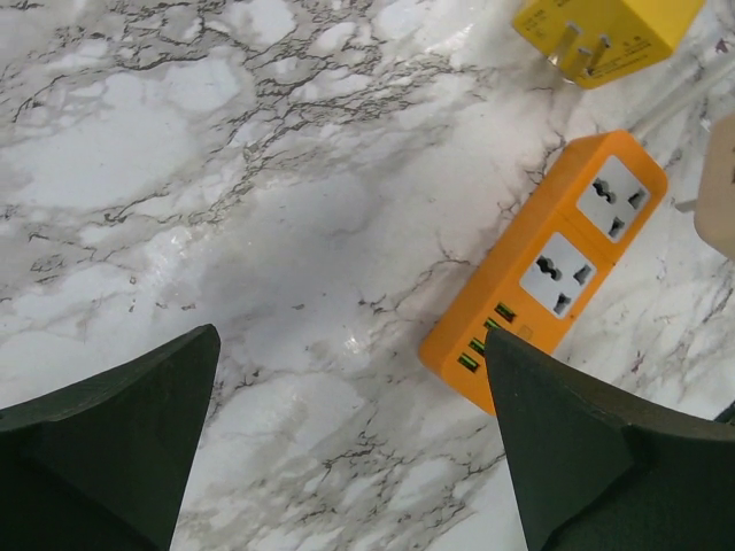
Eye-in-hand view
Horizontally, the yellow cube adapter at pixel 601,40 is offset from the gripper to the right.
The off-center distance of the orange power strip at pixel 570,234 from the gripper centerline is eleven centimetres to the right.
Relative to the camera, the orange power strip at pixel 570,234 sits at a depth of twenty-three centimetres.
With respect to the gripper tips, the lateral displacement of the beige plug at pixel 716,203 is thirteen centimetres to the right.
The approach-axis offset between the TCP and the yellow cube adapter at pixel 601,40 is fourteen centimetres.
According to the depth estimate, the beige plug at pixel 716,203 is sixteen centimetres from the camera.
